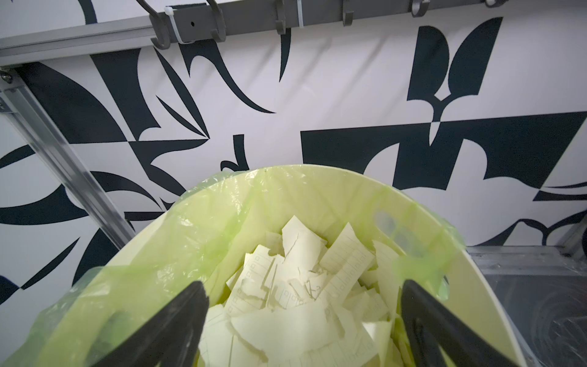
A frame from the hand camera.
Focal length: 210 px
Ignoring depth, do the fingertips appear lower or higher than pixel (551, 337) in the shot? higher
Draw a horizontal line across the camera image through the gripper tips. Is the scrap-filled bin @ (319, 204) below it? no
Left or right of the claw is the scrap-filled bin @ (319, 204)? right
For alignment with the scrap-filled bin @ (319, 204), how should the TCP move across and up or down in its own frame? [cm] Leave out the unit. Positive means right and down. [2.5, 5.6]
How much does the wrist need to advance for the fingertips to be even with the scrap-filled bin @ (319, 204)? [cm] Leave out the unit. 15.1
